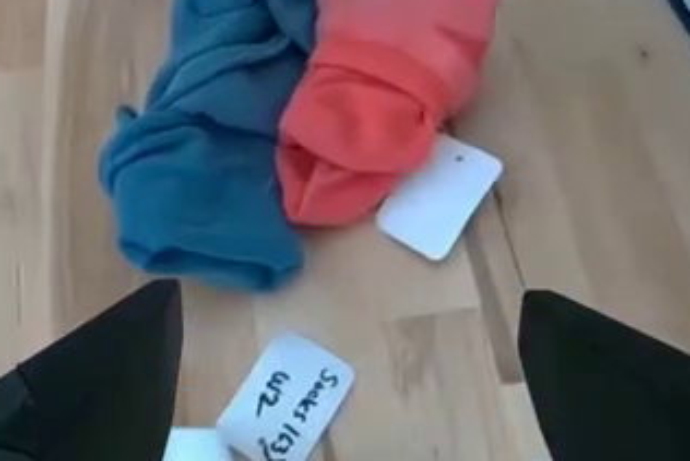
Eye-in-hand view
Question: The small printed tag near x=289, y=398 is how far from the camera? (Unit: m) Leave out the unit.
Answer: 0.269

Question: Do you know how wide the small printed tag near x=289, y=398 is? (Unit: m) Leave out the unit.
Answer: 0.035

